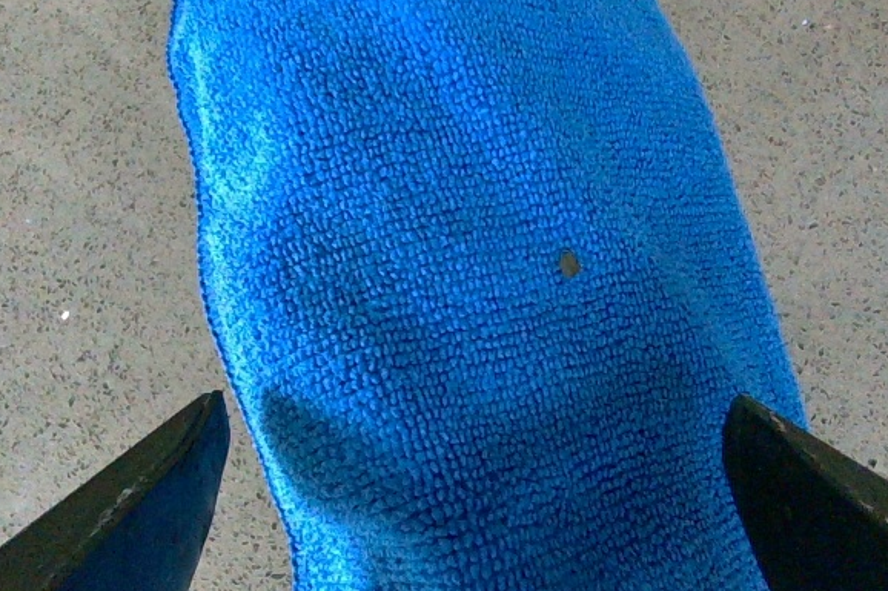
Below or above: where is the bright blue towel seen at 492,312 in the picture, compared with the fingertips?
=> The bright blue towel seen at 492,312 appears above the fingertips in the picture.
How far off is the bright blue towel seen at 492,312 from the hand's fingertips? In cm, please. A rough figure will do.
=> The gap is 2 centimetres.
